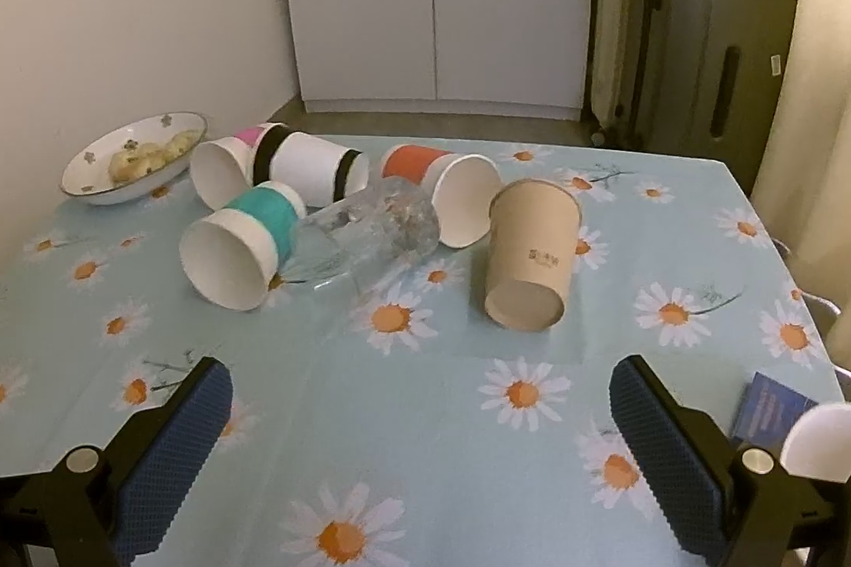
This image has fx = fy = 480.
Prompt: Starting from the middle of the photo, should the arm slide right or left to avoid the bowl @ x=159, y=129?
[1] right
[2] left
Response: [1] right

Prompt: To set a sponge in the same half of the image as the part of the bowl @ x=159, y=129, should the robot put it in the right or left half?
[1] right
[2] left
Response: [2] left

